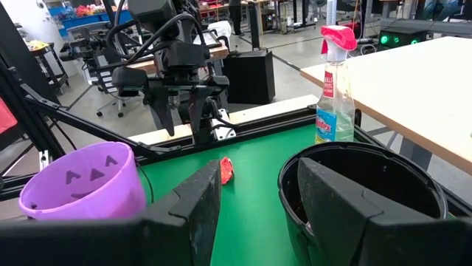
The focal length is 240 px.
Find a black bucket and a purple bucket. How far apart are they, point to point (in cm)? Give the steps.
Black bucket: at (371, 165), depth ≈ 34.7 cm
Purple bucket: at (100, 199), depth ≈ 35.5 cm
Offset across the image ≈ 40.2 cm
Depth offset = 35.5 − 34.7 = 0.8 cm
Distance = √(offset across the image² + depth offset²) = √(40.2² + 0.8²) = 40.2 cm
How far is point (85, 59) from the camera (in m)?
1.753
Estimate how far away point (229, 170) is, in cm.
52.4
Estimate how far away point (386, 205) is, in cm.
6.4
